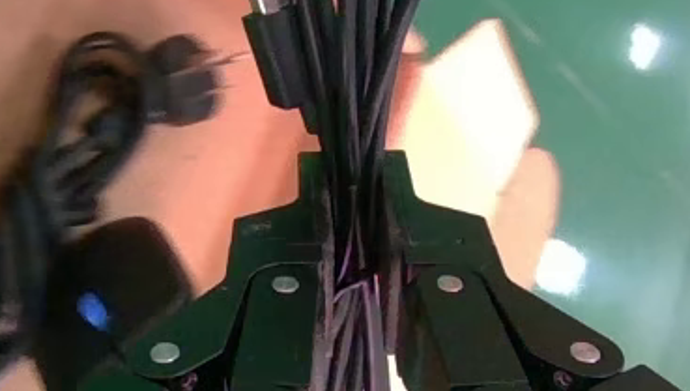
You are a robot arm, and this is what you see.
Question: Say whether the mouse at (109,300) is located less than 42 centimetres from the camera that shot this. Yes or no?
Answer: Yes

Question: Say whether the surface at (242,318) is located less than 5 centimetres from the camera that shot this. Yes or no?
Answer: No

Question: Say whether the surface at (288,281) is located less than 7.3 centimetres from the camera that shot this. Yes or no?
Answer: No

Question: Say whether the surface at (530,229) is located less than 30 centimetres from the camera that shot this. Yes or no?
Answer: No

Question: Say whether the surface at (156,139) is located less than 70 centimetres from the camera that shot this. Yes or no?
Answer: Yes

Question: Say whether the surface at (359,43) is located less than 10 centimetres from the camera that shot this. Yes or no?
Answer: No

